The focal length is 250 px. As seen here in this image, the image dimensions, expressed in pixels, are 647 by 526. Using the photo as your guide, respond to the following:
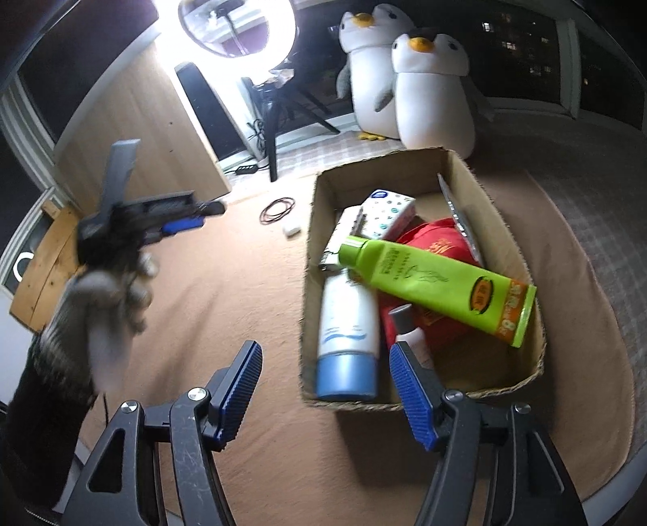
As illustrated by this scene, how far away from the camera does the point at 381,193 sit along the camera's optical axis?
10.61 inches

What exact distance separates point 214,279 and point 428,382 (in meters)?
0.332

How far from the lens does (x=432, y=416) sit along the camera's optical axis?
0.066 meters

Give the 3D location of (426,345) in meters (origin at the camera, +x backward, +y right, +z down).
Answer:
(-0.155, 0.069, 0.043)

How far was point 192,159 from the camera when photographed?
0.427 m

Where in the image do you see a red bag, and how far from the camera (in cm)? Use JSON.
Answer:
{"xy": [439, 243], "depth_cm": 19.0}

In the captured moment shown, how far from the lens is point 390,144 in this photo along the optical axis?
1.298ft

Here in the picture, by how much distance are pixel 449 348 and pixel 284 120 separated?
57.9 centimetres

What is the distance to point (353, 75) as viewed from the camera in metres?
0.334

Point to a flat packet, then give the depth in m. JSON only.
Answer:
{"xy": [457, 211], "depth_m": 0.200}

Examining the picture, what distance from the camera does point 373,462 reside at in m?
0.161

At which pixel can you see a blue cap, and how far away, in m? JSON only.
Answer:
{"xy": [347, 376], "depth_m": 0.154}

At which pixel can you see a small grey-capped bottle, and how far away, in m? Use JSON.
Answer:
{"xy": [409, 328], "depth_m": 0.157}

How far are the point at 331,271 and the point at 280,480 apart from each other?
20.0 centimetres

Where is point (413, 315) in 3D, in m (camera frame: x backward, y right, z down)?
(-0.167, 0.063, 0.024)

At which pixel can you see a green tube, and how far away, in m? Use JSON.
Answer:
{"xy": [437, 283], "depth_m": 0.160}

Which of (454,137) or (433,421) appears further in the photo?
(454,137)

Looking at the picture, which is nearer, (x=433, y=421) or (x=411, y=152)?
(x=433, y=421)

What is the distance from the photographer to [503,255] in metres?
0.171

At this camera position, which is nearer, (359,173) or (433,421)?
(433,421)

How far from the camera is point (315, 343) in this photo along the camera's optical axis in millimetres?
183

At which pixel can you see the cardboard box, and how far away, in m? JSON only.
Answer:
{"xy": [384, 178], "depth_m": 0.283}

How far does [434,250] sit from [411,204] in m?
0.087
